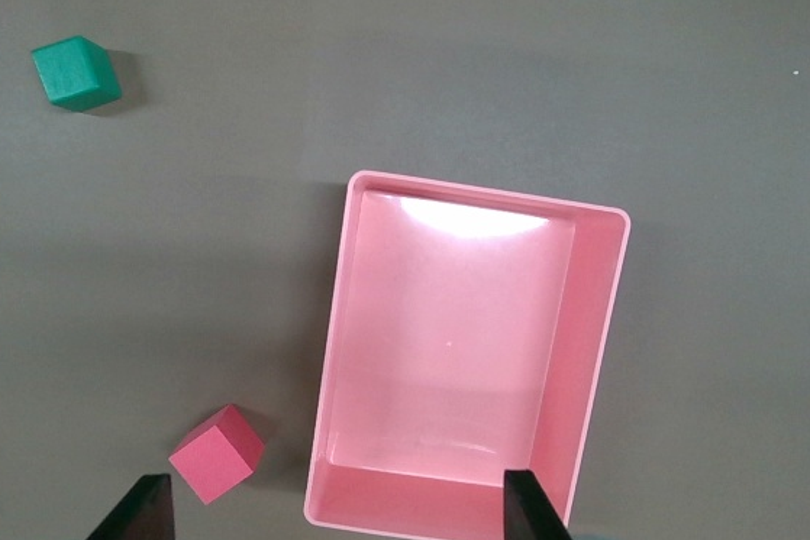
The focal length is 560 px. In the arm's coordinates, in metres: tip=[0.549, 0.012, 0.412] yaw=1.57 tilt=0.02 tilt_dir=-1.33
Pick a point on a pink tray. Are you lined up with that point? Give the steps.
Pink tray: at (474, 293)
Where the gripper would land: (369, 286)
Offset right in the image ≈ 0.108 m
Offset up in the image ≈ -0.008 m
Image right, in the arm's axes = (cos(yaw), sin(yaw)) = (cos(1.57), sin(1.57)) = (0.001, 1.000)
Image up, in the arm's axes = (-sin(yaw), cos(yaw)) = (-1.000, 0.001)
Move = offset right × image right + offset up × image up = 0.108 × (0.001, 1.000) + (-0.008) × (-1.000, 0.001) = (0.008, 0.108) m
Target = tip + move = (0.549, 0.012) + (0.008, 0.108) = (0.557, 0.120) m
Distance to move = √(0.008² + 0.108²) = 0.108 m
Lined up (within 0.02 m)? 0.108 ≥ 0.02, so no
